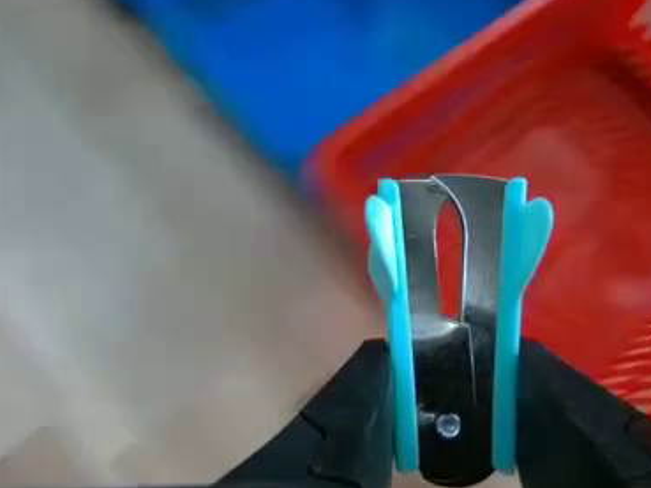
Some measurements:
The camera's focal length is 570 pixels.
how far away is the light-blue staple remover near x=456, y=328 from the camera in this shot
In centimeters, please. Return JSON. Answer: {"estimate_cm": 9.3}
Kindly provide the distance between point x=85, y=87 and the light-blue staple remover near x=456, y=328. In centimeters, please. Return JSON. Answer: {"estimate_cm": 19.3}
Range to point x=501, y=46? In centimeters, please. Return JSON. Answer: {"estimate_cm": 17.2}
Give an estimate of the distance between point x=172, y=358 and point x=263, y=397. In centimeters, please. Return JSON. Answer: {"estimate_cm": 3.2}
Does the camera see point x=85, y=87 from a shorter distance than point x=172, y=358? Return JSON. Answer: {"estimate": false}
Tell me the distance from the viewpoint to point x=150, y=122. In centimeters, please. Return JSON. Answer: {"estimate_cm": 22.6}
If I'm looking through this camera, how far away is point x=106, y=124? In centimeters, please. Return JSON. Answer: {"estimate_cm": 22.6}
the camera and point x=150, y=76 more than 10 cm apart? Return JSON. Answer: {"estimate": true}
